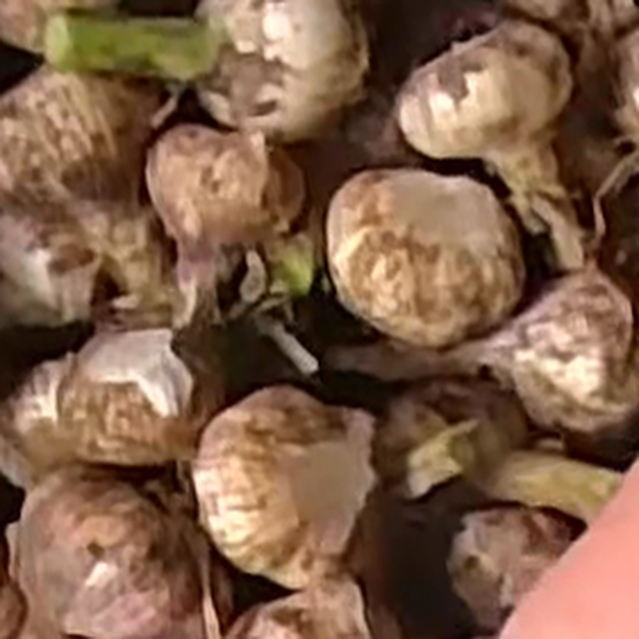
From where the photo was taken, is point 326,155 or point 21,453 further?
point 326,155

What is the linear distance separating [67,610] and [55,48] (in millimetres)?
162

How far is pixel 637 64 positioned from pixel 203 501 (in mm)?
208

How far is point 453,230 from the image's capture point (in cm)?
47.6

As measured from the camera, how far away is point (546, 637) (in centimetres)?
27.4

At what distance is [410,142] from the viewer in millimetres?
507

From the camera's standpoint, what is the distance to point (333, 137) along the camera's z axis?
50.9cm

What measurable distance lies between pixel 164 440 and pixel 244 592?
45mm

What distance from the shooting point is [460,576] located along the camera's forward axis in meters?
0.474

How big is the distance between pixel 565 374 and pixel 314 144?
0.104 m

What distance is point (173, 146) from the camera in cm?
47.4

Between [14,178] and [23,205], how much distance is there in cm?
1.6

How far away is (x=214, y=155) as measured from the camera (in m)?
0.469

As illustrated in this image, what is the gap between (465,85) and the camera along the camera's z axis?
48.0 centimetres

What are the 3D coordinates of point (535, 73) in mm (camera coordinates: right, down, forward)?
(64, -73, 486)

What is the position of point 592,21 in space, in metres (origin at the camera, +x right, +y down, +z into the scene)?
(0.091, -0.100, 0.549)

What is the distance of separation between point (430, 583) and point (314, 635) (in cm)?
7.0

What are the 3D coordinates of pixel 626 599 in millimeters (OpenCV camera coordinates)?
(51, 47, 275)

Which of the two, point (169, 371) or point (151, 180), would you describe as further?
point (151, 180)

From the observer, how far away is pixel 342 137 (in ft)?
1.671
